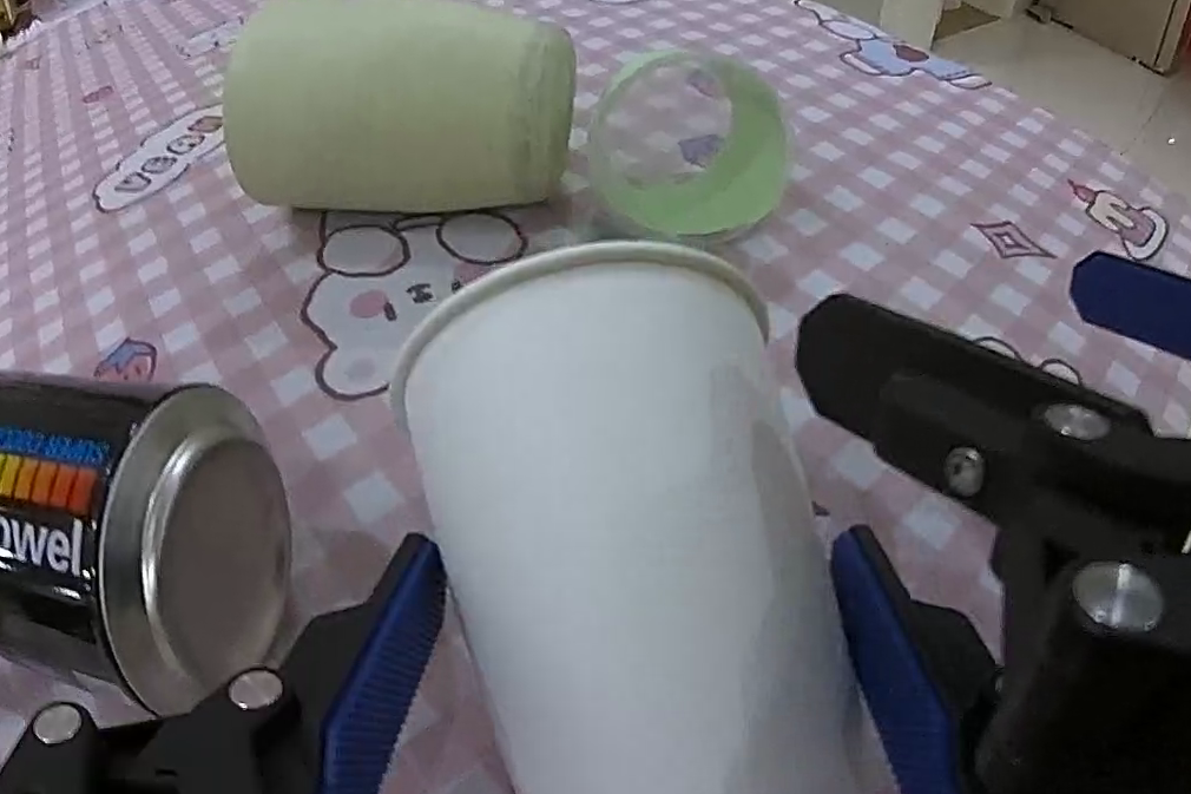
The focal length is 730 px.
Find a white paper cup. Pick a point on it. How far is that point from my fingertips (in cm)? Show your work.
Where the fingertips would meet: at (632, 547), depth ≈ 13.1 cm
White paper cup: at (591, 412), depth ≈ 9.9 cm
Ahead = object depth - fingertip depth = 9.9 - 13.1 = -3.2 cm
Right of the fingertips ≈ -0.6 cm
Down from the fingertips ≈ -2.7 cm
Distance = √(ahead² + right² + down²) = √((-3.2)² + (-0.6)² + (-2.7)²) = 4.2 cm
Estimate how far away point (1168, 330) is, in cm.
13.9
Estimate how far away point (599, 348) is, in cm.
10.3
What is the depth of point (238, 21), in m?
0.416
